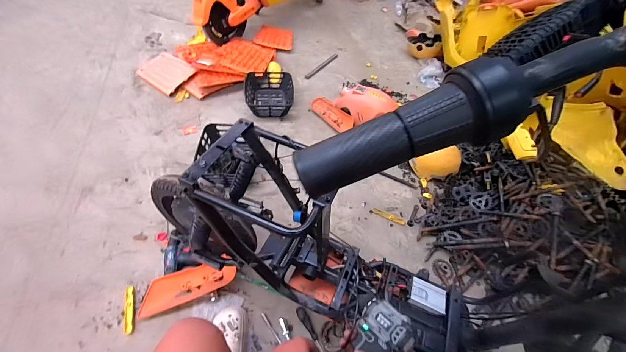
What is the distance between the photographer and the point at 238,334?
868mm

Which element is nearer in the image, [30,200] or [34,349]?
[34,349]

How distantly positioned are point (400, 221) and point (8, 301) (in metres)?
1.508

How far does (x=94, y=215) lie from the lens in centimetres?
116.6

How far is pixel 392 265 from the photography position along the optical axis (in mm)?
824

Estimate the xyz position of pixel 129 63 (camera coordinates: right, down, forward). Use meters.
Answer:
(-1.294, -0.794, 1.920)

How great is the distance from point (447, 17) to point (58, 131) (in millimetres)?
2542

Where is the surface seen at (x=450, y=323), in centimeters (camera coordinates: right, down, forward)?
(37.2, 39.8, 73.7)

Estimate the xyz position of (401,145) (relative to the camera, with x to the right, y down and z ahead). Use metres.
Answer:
(0.054, -0.019, 0.166)

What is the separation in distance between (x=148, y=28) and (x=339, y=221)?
2.270 metres

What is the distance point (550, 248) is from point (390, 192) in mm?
693

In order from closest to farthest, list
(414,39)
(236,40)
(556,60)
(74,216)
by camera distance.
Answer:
(556,60) < (74,216) < (236,40) < (414,39)

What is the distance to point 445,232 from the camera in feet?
4.036

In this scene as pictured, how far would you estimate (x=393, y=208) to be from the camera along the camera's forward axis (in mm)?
1323

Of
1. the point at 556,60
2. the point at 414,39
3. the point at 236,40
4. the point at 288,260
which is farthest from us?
the point at 414,39

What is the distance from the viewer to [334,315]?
0.753 m

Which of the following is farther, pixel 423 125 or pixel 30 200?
pixel 30 200

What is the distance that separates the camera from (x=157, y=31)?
219.2cm

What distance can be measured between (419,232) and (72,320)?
1.350 m

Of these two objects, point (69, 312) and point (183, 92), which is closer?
point (69, 312)

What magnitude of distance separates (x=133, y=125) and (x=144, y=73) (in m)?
0.478

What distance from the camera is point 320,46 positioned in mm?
2317

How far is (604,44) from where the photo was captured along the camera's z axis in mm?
152
